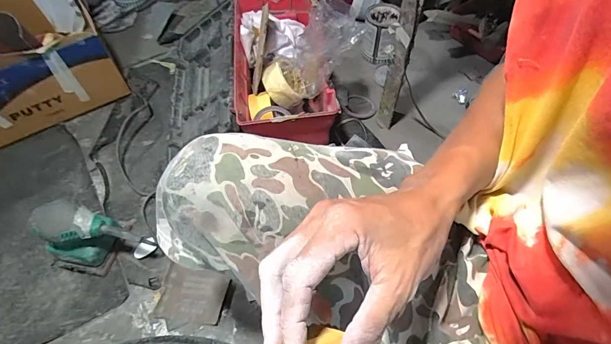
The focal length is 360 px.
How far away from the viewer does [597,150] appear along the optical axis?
22.7 cm

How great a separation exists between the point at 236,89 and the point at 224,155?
486 millimetres

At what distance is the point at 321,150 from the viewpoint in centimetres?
34.9

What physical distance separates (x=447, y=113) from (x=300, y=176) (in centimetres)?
75.0

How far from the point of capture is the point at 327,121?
28.95 inches

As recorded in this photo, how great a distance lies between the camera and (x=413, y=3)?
61.4cm

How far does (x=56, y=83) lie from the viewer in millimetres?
840

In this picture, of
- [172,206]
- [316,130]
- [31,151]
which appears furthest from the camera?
[31,151]

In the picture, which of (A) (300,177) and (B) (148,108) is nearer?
(A) (300,177)

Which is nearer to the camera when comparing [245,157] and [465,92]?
[245,157]

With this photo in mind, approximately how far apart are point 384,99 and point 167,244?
2.032 ft

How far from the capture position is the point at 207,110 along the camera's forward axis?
805 millimetres

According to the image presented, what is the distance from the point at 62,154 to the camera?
871mm

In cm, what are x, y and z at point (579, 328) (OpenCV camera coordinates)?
(19.5, 11.2, 25.0)

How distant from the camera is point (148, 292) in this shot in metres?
0.696

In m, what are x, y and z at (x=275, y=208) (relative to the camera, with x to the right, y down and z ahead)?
(-0.025, 0.030, 0.307)

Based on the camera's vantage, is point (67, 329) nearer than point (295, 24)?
Yes

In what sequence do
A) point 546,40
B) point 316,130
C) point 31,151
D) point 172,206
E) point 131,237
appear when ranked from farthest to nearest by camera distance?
point 31,151 → point 316,130 → point 131,237 → point 172,206 → point 546,40

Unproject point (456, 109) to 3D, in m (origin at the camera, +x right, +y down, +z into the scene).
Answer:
(0.404, -0.168, 0.943)

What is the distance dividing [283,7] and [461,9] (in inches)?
19.81

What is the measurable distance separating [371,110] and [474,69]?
354 millimetres

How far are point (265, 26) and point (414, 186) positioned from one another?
606 mm

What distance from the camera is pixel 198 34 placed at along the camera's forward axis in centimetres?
96.8
